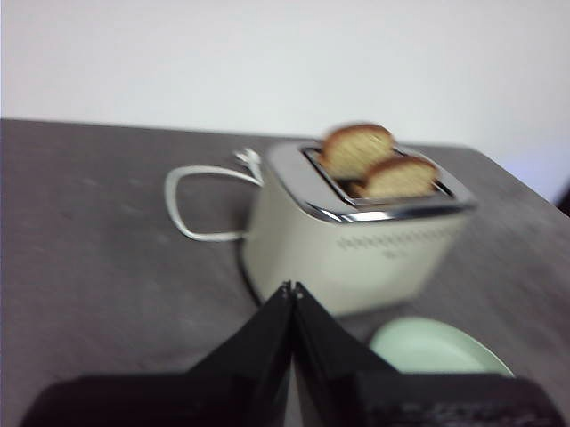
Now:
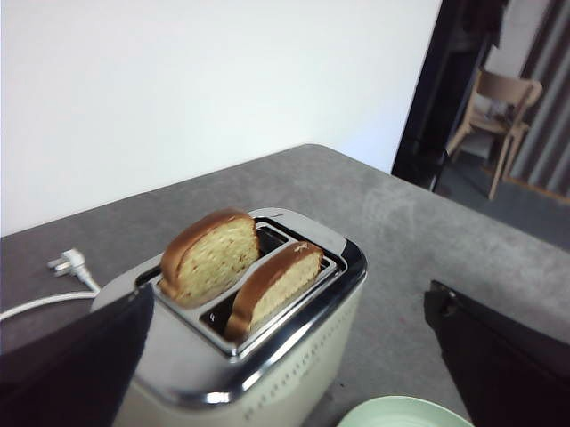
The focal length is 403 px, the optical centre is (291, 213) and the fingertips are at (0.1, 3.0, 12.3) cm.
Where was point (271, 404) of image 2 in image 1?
[360, 254]
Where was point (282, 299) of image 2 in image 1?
[394, 192]
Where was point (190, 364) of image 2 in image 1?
[319, 194]
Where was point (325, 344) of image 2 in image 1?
[414, 244]
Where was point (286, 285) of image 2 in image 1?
[401, 182]
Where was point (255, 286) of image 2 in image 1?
[378, 165]
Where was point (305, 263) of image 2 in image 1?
[420, 172]
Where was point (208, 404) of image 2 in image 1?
[324, 214]
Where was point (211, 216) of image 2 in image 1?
[364, 123]
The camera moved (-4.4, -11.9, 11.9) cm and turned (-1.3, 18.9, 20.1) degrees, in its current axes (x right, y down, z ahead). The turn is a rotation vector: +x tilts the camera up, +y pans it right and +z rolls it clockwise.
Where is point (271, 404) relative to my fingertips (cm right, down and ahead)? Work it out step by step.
Match in image 1: (360, 254)
Lens distortion: small
Without the rotation = (360, 254) rotated by (1.3, -18.9, -20.1) degrees = (237, 242)
Parallax in y = 242 - 404 = -162 px
Pixels from centre = 242 - 213 = 29 px
Depth = (focal length * move down - pixels from centre * move ahead) / parallax = (403 * (-11.9) - 29 * 11.9) / (-162) = (-4795.7 - 345.1) / (-162) = -5140.8 / (-162) = 31.7 cm
Right of the camera = (x - centre x) * depth / focal length = (271 - 291) * 31.7 / 403 = -1.6 cm
Down from the camera = (y - centre y) * depth / focal length = (404 - 213) * 31.7 / 403 = 15.0 cm
Offset = (right, down, depth) - fingertips = (-1.6, 15.0, 31.7) - (0.1, 3.0, 12.3) = (-1.7, 12.0, 19.4) cm
Would the fingertips close on that exact spot? no
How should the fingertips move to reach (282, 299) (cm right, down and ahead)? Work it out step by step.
Match in image 1: (394, 192)
Lens distortion: small
Without the rotation = (394, 192) rotated by (1.3, -18.9, -20.1) degrees = (247, 173)
Parallax in y = 173 - 299 = -126 px
Pixels from centre = 173 - 213 = -40 px
Depth = (focal length * move down - pixels from centre * move ahead) / parallax = (403 * (-11.9) - (-40) * 11.9) / (-126) = (-4795.7 - (-476)) / (-126) = -4319.7 / (-126) = 34.3 cm
Right of the camera = (x - centre x) * depth / focal length = (282 - 291) * 34.3 / 403 = -0.8 cm
Down from the camera = (y - centre y) * depth / focal length = (299 - 213) * 34.3 / 403 = 7.3 cm
Offset = (right, down, depth) - fingertips = (-0.8, 7.3, 34.3) - (0.1, 3.0, 12.3) = (-0.9, 4.3, 22.0) cm
Would the fingertips close on that exact spot? no
